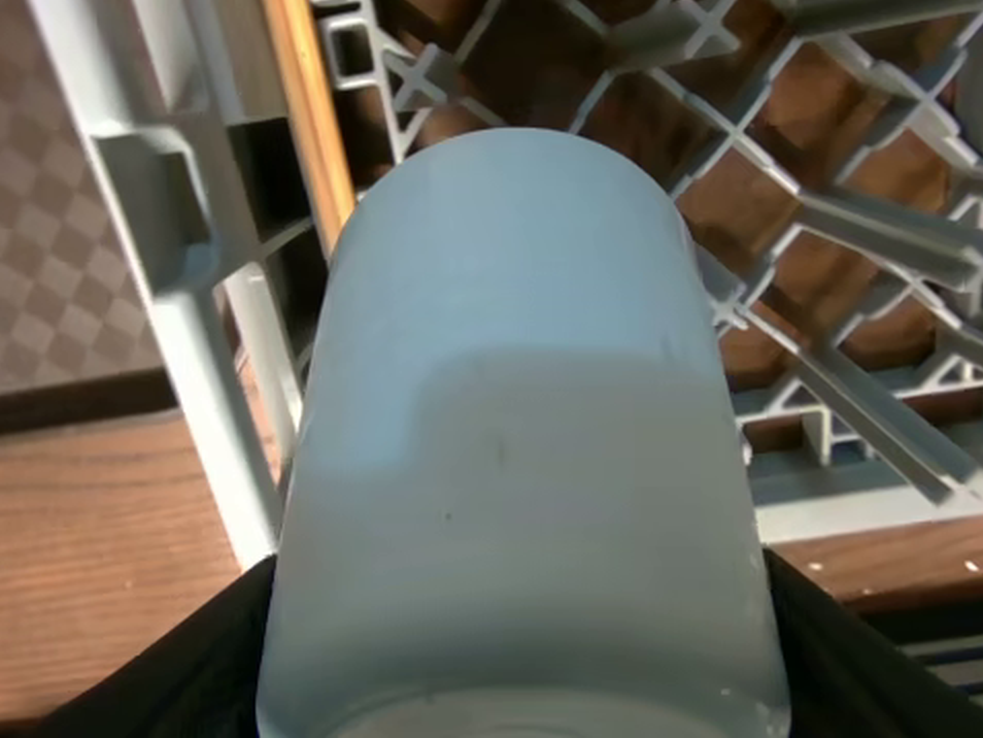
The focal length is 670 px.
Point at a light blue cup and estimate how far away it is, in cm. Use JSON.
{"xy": [514, 409], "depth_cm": 7.4}
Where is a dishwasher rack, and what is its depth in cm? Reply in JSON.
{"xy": [196, 242], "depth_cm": 14.1}
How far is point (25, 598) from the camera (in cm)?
28.1
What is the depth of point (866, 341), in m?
0.235
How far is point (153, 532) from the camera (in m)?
0.268
